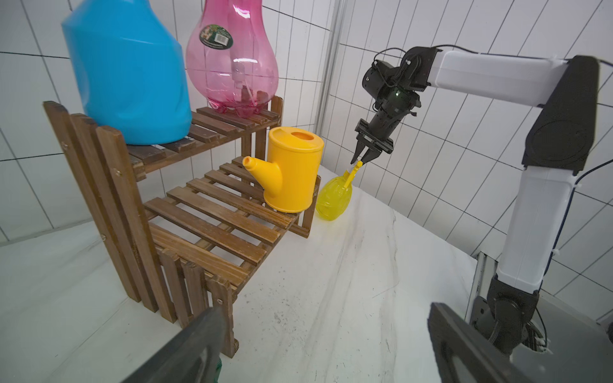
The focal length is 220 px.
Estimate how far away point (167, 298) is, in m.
0.303
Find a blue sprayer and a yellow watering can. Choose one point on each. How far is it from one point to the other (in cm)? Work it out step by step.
Blue sprayer: at (126, 56), depth ≈ 18.9 cm
Yellow watering can: at (286, 174), depth ≈ 35.2 cm
Difference in the image plane ≈ 14.6 cm
Depth difference = 35.2 - 18.9 = 16.3 cm
Total distance = √(difference in the image plane² + depth difference²) = √(14.6² + 16.3²) = 21.9 cm
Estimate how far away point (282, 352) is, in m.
0.338
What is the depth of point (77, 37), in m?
0.176
